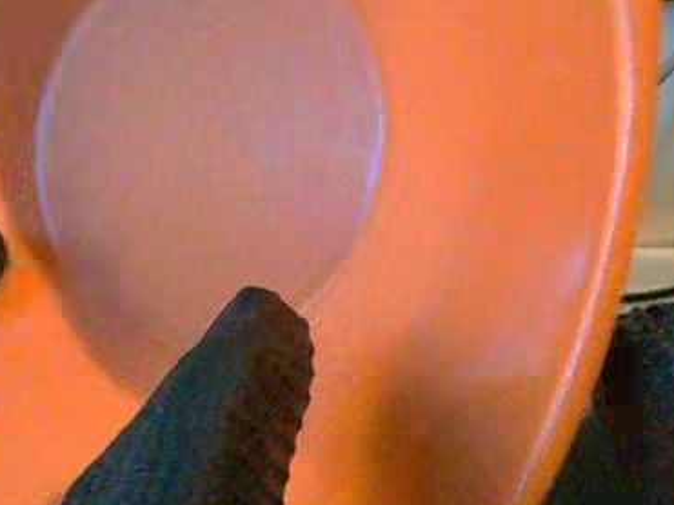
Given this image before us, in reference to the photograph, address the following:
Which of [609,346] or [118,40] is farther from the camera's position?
[118,40]

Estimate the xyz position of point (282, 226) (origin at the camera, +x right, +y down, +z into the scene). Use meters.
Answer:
(-0.011, -0.005, 0.155)

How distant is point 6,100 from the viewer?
0.618ft

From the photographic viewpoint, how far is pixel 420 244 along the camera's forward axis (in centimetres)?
13.0

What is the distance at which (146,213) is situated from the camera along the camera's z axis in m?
0.178

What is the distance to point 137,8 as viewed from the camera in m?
0.172

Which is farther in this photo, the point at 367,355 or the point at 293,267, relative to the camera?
the point at 293,267

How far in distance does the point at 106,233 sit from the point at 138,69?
0.130ft

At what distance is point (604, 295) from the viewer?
0.261 feet

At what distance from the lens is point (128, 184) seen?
0.592ft

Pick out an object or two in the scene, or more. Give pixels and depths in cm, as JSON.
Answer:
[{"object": "bowl", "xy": [191, 142], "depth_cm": 16.9}]

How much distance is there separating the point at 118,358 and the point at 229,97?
0.067 m

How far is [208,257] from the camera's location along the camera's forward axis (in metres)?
0.168

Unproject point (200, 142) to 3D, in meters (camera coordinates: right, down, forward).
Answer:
(-0.030, -0.024, 0.167)

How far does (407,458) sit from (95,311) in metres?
0.100

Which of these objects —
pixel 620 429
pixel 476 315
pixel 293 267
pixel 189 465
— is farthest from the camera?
pixel 293 267

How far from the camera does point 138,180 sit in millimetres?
179

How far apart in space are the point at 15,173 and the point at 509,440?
150mm
